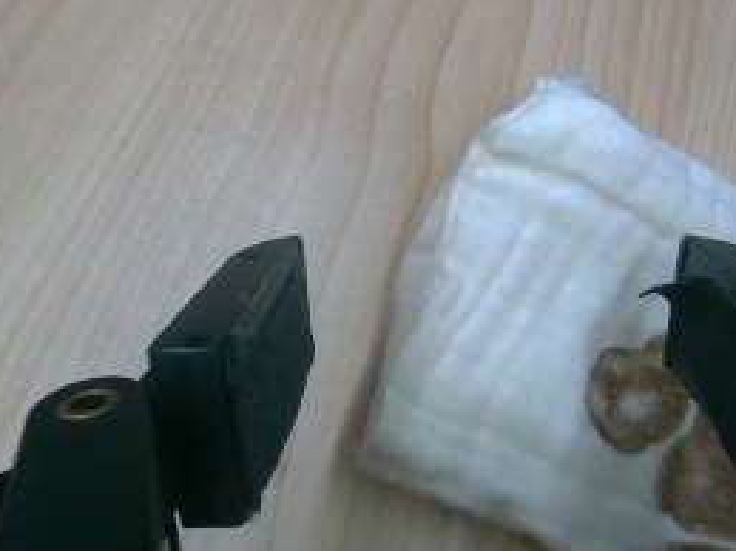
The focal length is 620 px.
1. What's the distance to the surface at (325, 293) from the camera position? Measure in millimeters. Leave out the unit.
132
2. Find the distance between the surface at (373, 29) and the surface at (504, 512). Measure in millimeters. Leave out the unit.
122
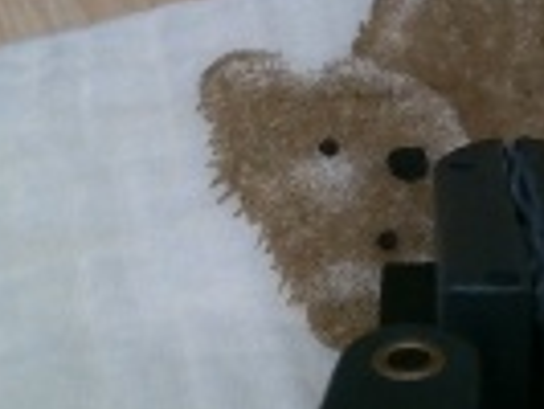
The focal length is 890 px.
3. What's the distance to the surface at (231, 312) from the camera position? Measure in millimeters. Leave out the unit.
97
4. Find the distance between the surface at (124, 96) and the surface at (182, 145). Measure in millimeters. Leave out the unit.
12
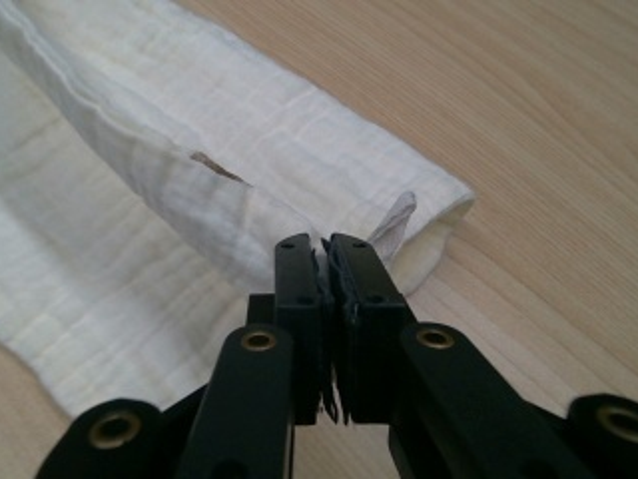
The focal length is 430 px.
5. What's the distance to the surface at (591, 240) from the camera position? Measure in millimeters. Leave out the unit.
195
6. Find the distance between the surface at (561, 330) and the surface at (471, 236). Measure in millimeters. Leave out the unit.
47
